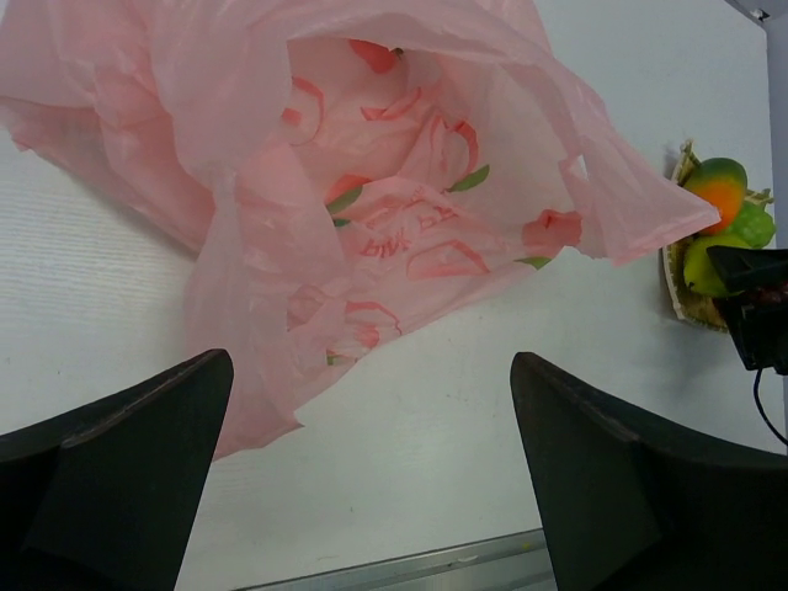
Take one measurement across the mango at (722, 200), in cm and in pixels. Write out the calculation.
Physical size ≈ 7.9 cm
Edge pixels: (707, 160), (731, 223)
Apparent size = √((731 − 707)² + (223 − 160)²) = 67 px
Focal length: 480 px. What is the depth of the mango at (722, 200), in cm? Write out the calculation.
Distance = focal length × physical size / apparent size = 480 × 7.9 / 67 = 56.6 cm
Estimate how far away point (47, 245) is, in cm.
28.1
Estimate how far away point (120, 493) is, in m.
0.090
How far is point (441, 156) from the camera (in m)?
0.393
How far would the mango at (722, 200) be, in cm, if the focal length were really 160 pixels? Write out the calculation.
Distance = focal length × physical size / apparent size = 160 × 7.9 / 67 = 18.9 cm
